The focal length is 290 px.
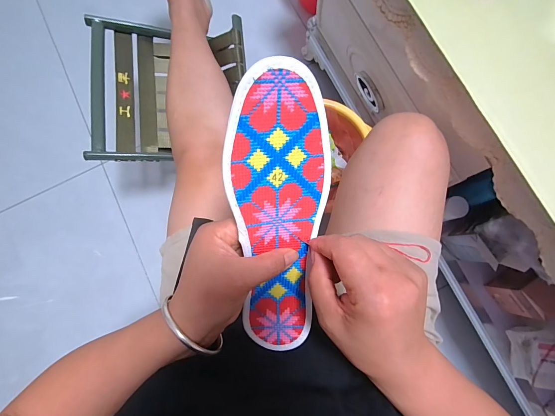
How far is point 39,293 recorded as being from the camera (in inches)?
47.57

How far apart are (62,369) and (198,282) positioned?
171 millimetres

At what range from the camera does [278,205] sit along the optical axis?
23.8cm

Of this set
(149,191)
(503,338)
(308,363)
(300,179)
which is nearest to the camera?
(300,179)

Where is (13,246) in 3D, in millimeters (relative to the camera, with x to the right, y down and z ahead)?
(-982, 143, 1075)

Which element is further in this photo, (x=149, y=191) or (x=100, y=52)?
(x=149, y=191)

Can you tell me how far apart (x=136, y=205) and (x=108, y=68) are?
1.341ft

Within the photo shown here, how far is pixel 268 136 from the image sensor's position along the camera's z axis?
211 mm

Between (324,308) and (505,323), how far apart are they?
690 mm

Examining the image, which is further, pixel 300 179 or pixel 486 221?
pixel 486 221

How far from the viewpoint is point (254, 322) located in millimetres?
277

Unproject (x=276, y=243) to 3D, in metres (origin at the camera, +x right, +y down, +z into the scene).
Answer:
(-0.001, 0.031, 0.253)

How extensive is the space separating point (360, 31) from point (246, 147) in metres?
0.597

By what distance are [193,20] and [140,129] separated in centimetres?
27.1

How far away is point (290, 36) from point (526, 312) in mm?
982

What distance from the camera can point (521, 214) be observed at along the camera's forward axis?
0.409 metres

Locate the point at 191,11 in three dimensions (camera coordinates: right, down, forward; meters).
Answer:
(-0.192, -0.439, 0.646)

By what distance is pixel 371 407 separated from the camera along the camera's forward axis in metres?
0.231

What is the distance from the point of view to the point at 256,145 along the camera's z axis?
0.211 m

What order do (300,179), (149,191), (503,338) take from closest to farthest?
(300,179)
(503,338)
(149,191)

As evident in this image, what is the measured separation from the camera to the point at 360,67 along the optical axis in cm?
69.1

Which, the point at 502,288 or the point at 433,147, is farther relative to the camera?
the point at 502,288

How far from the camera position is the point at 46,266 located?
117.8 cm
